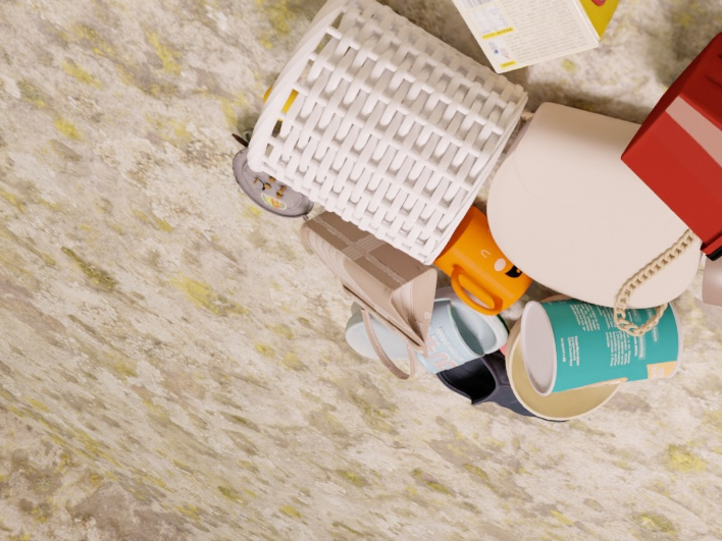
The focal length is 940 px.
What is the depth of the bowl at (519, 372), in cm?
108.9
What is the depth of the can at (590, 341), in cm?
99.7
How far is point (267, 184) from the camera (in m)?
1.107
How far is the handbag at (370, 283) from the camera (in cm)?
106.2
